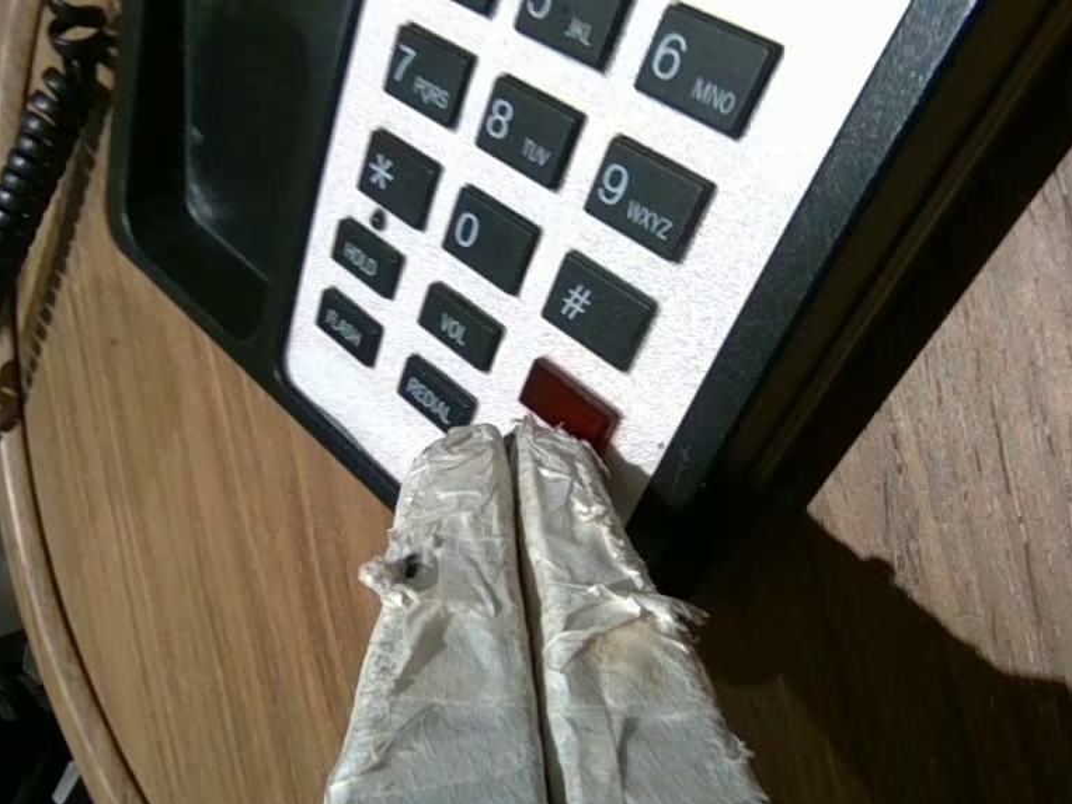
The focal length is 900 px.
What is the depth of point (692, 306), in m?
0.11
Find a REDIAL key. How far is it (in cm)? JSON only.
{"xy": [435, 393], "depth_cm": 14.1}
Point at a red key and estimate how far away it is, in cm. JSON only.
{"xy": [568, 403], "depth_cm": 12.3}
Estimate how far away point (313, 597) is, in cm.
22.2
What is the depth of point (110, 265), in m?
0.26
